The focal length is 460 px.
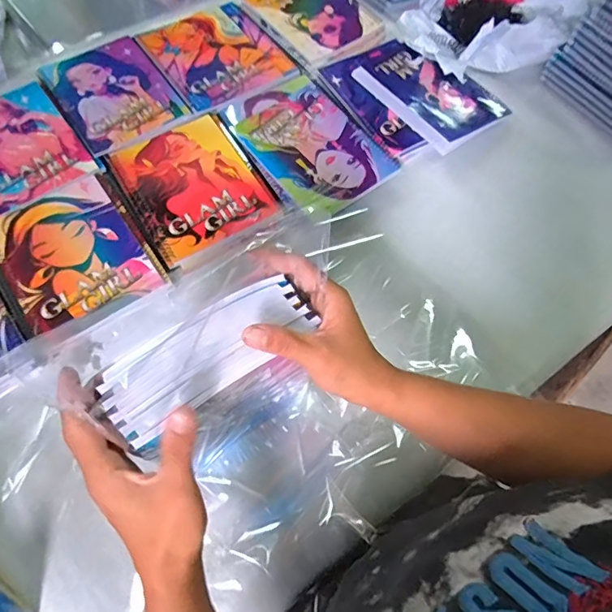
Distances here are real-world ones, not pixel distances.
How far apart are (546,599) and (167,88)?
713 millimetres

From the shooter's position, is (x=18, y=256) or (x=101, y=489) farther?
(x=18, y=256)

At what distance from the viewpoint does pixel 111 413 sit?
302 millimetres

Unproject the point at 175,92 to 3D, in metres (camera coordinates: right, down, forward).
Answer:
(-0.188, -0.309, 0.662)

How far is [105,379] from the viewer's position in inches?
12.26

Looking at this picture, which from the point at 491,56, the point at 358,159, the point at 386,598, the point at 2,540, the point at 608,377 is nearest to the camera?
the point at 386,598

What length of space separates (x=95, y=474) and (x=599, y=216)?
2.214ft

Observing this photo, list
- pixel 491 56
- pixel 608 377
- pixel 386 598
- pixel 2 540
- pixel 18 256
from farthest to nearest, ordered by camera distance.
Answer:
pixel 608 377 > pixel 491 56 > pixel 18 256 > pixel 2 540 > pixel 386 598

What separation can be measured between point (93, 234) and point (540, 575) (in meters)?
0.549

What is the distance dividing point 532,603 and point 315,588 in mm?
294

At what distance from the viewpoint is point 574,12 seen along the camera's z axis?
744mm

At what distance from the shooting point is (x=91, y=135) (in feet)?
2.057

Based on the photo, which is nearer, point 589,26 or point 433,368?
point 433,368

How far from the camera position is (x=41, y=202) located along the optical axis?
0.577 m

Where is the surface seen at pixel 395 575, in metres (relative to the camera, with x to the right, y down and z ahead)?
(0.058, 0.174, 0.296)

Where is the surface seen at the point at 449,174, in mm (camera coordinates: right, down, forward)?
(195, -179, 623)

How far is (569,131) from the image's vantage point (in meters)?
0.676

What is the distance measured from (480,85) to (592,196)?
233 mm

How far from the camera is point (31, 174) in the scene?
596 mm

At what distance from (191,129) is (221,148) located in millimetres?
55

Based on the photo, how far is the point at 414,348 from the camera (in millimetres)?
527

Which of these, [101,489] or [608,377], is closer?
[101,489]

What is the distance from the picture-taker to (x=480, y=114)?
0.662 m
